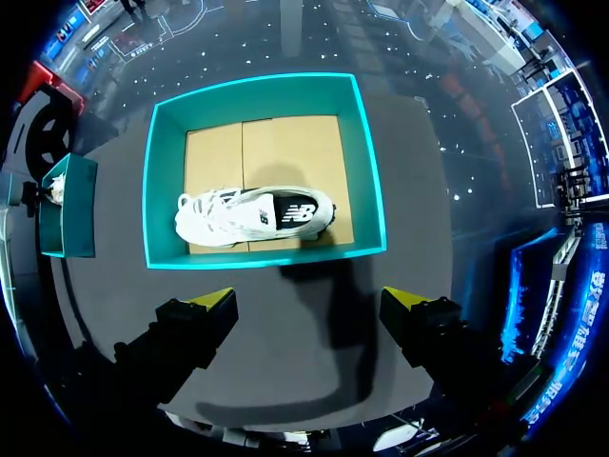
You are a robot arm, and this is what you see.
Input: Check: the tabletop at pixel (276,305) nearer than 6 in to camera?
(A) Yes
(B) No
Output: B
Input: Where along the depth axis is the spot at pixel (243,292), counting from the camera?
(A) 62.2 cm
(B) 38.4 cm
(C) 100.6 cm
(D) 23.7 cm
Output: B
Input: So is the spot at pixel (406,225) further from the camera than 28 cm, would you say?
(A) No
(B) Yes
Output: B
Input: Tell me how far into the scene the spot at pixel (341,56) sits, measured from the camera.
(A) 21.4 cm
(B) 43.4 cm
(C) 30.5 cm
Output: B
